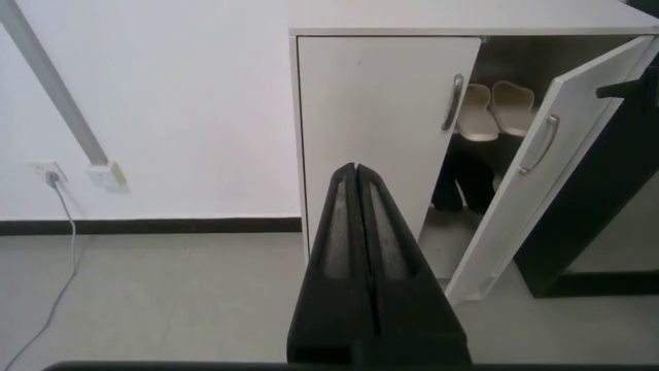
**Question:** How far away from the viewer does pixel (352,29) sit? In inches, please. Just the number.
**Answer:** 16.0

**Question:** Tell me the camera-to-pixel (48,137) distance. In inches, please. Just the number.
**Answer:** 33.0

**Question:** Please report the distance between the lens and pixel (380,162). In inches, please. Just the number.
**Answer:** 22.2

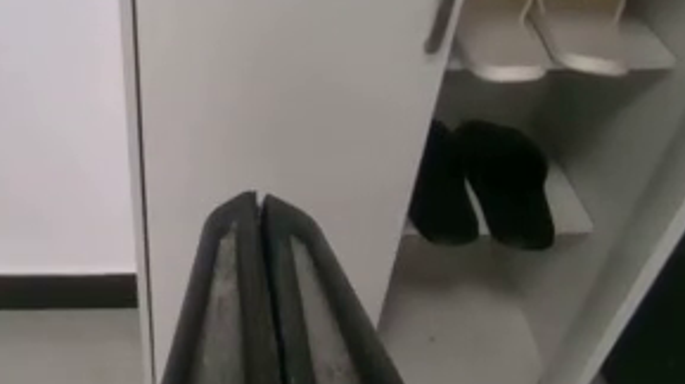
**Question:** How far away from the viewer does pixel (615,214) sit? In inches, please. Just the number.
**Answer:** 33.1

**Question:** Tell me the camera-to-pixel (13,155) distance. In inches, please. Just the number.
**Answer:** 36.2

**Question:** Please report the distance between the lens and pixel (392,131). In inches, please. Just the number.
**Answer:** 26.1

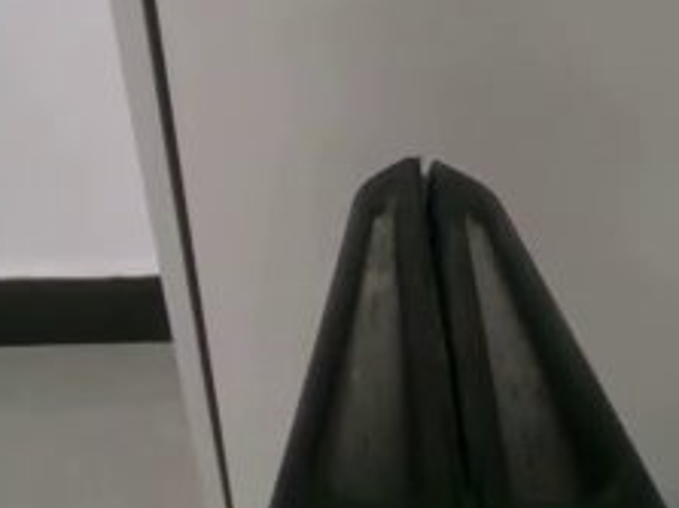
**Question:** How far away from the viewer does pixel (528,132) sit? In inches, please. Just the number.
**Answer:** 11.5

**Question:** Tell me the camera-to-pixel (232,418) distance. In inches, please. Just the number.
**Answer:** 15.1

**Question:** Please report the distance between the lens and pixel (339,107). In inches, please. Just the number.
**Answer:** 11.1

